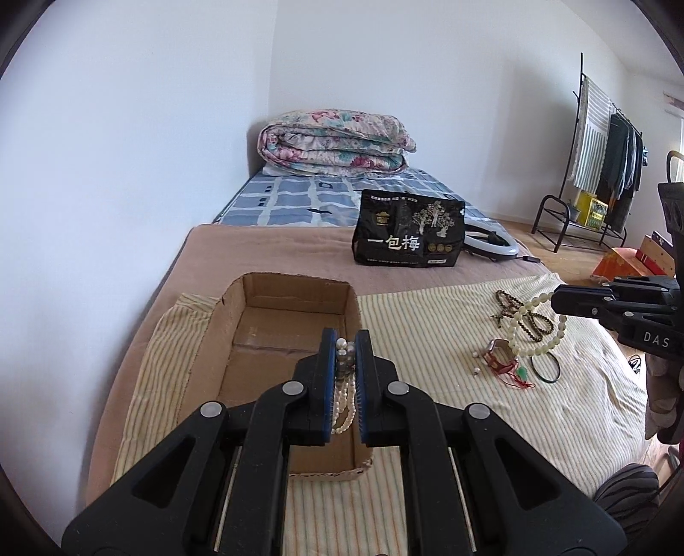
**How far would I have to move to get from pixel (x=526, y=195) to pixel (x=464, y=59) in a straight line, in cm? Just the number.**
127.1

**Estimate depth: pixel (x=299, y=198). I need it in cm. Just the number.**
89.2

**Estimate the distance between the camera and pixel (x=526, y=195). I need it in cm. Just the number.**
184.1

**Q: distance between pixel (x=236, y=382) and pixel (x=299, y=198), in cm? Just the number.**
72.8

**Say the depth of pixel (x=464, y=59). I need it in cm. Just the number.**
121.9

